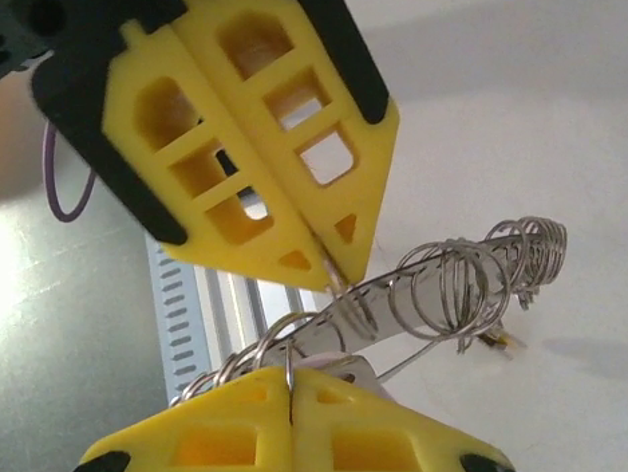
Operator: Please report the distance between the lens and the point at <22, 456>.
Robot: roughly 414 millimeters
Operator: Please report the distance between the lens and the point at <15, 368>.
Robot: roughly 440 millimeters
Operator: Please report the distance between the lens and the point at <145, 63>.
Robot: roughly 81 millimeters
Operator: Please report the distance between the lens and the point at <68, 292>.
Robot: roughly 443 millimeters
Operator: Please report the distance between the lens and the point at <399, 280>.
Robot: roughly 119 millimeters
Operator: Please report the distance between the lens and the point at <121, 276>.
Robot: roughly 430 millimeters
